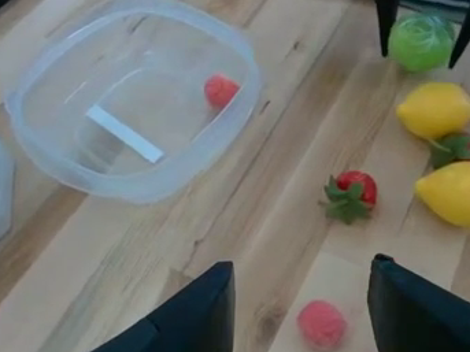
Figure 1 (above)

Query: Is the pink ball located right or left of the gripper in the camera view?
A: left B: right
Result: B
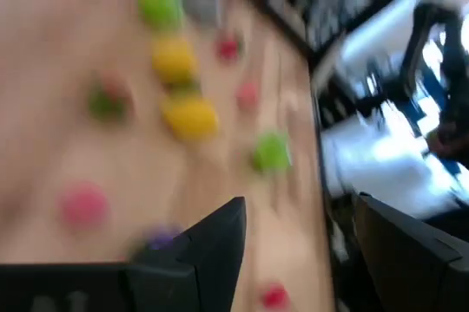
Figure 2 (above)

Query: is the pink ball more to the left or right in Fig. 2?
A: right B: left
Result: B
